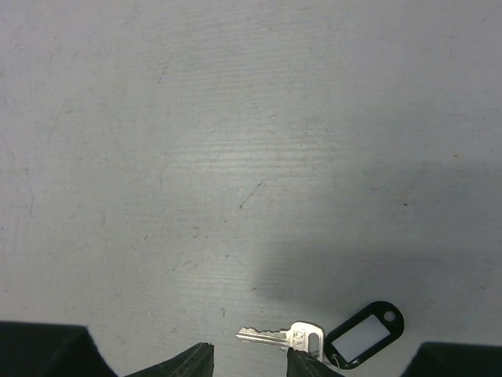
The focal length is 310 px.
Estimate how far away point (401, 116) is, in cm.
15.4
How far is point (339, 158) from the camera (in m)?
0.164
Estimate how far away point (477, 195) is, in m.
0.147
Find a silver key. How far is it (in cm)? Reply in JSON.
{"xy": [281, 338], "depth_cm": 18.4}
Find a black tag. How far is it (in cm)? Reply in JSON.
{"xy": [365, 333], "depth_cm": 16.9}
